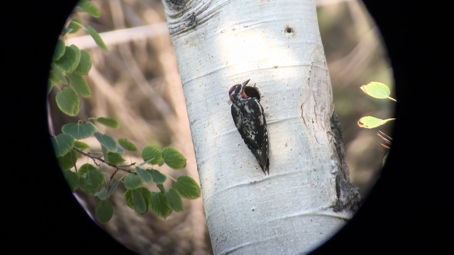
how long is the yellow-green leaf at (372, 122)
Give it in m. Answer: approximately 0.070 m
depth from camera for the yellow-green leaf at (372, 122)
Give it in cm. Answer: approximately 114.6 cm
